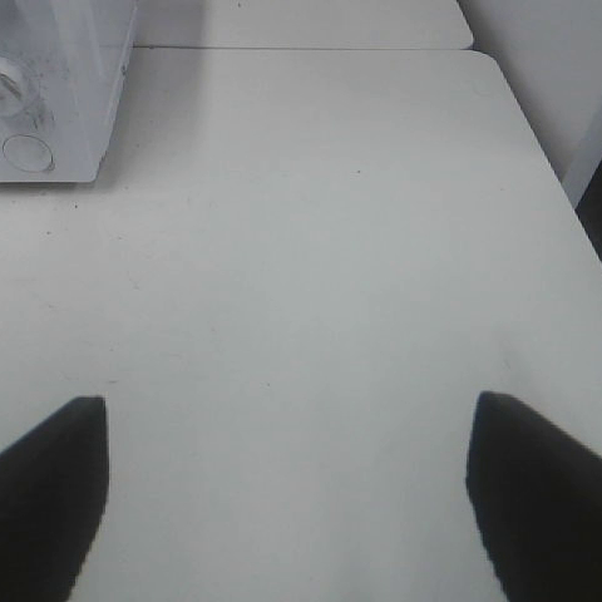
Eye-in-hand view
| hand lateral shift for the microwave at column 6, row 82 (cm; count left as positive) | +18.2 |
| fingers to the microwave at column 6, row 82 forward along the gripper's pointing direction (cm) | 34.4 |
